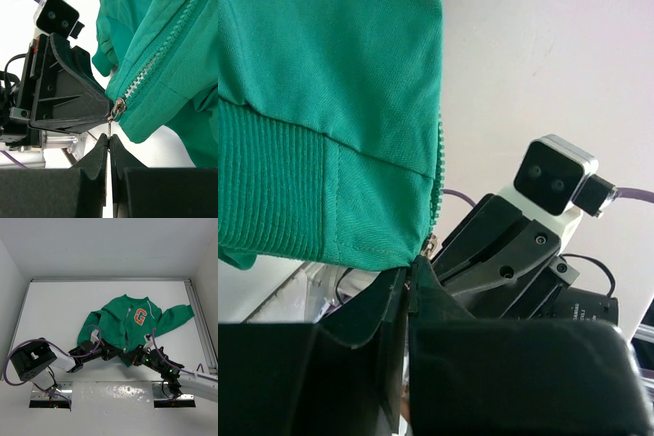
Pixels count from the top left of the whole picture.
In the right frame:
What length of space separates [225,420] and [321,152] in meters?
0.11

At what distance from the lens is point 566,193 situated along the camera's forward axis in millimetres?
237

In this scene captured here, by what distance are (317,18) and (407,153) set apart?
0.06 meters

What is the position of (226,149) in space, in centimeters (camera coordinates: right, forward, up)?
(-6.6, 10.9, 2.2)

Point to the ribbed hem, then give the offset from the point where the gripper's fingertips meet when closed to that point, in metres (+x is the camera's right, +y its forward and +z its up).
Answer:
(266,181), offset (-0.045, -0.033, 0.028)

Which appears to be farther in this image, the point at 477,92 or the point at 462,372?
the point at 477,92

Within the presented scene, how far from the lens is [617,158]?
63.9 cm

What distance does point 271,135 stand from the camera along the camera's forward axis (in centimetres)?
11.8

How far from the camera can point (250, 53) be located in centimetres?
11.3

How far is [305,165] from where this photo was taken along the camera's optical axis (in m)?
0.12

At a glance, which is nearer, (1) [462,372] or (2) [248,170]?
(1) [462,372]

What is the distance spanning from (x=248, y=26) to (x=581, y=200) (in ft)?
0.69

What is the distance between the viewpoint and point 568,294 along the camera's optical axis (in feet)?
0.92

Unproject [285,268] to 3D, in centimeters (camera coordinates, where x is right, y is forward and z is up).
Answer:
(-12.8, 29.8, -4.3)

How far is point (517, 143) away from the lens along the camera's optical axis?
0.67 metres

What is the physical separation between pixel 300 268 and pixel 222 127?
0.24 metres

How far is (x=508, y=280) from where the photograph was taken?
0.20m

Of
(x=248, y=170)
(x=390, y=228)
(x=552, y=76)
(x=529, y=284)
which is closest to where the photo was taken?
(x=248, y=170)
